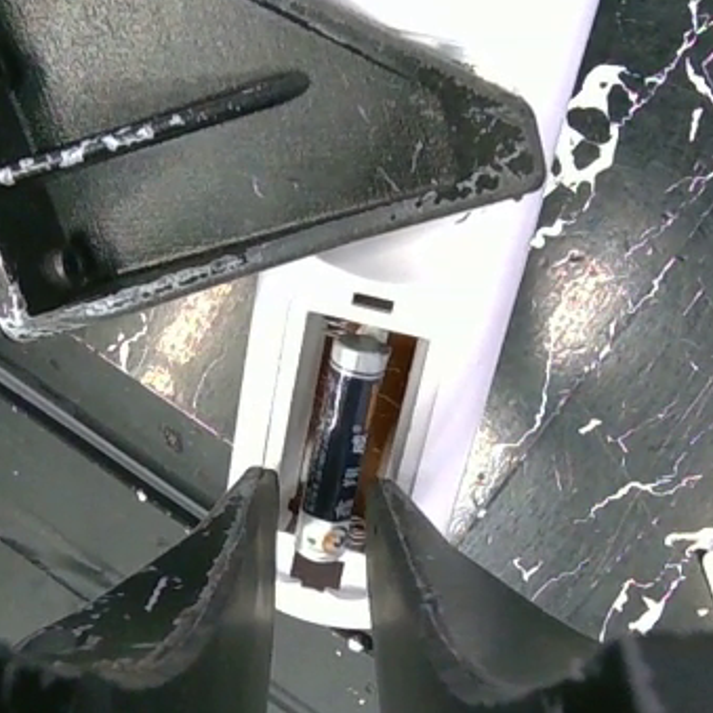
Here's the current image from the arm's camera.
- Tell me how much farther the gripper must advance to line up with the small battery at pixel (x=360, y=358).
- 1.3 centimetres more.
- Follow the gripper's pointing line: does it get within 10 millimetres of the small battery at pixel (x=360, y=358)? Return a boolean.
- false
